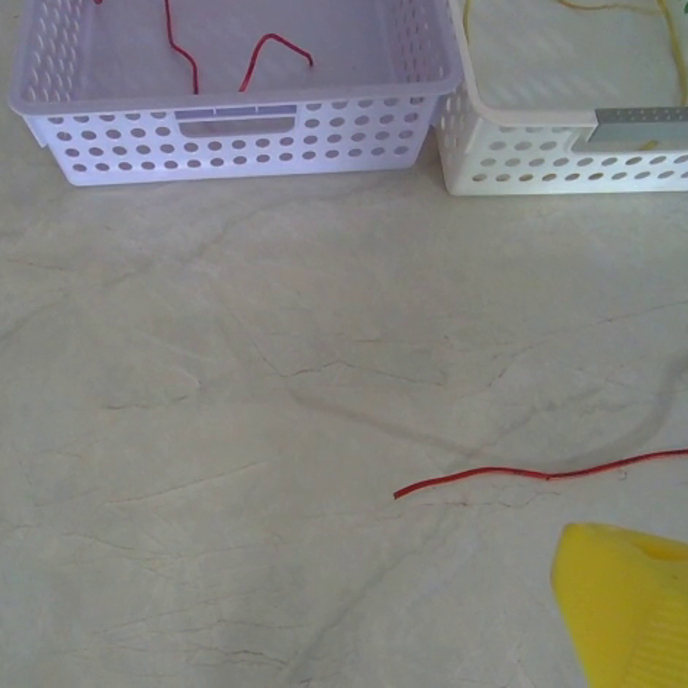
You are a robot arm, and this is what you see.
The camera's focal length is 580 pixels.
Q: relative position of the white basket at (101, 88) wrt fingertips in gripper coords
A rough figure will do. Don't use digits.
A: Left by twelve centimetres, up by five centimetres and forward by forty centimetres
